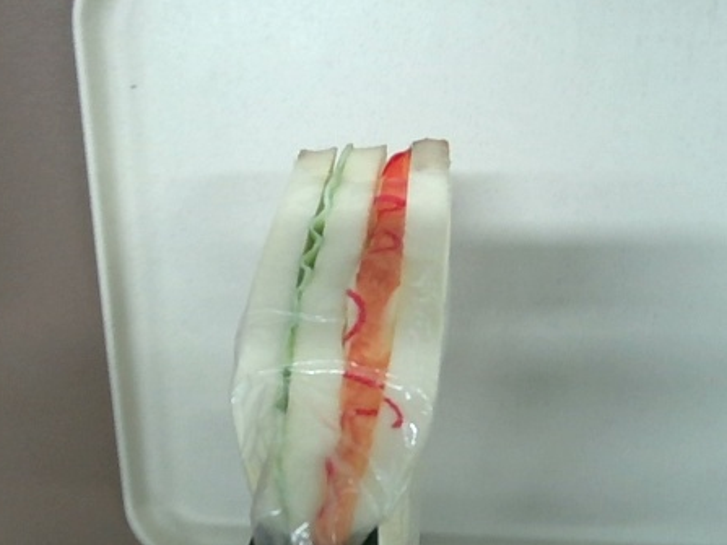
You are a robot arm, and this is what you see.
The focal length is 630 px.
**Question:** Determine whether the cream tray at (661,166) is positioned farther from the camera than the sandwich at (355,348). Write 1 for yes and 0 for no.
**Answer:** 1

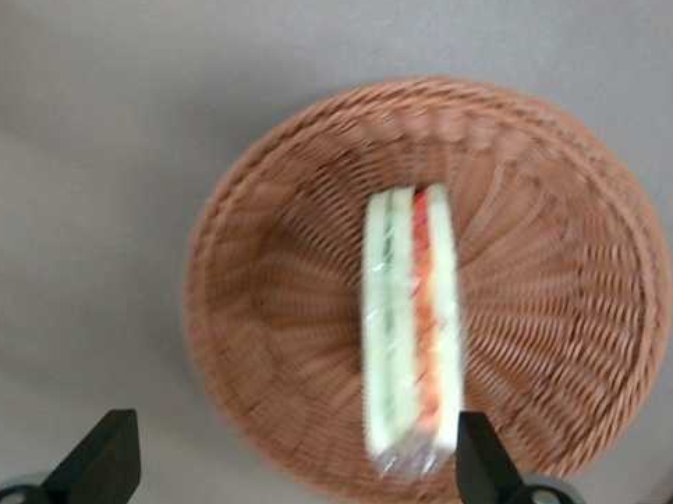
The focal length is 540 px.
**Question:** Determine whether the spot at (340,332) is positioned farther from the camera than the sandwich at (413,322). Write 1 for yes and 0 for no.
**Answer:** 1

